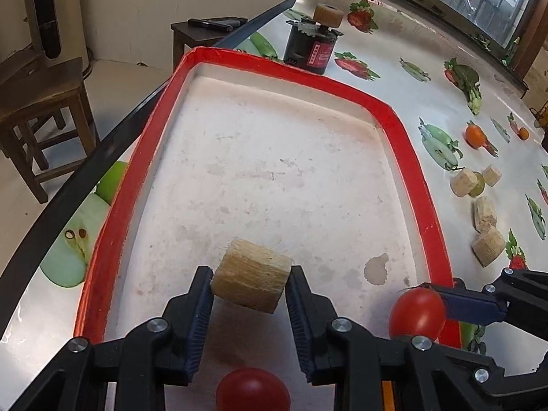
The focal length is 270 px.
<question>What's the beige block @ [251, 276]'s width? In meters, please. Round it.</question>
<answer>Something like 0.03 m.</answer>
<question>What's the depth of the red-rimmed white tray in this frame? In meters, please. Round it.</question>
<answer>Roughly 0.20 m from the viewpoint.</answer>
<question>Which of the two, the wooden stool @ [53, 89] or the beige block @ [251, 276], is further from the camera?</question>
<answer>The wooden stool sits farther back.</answer>
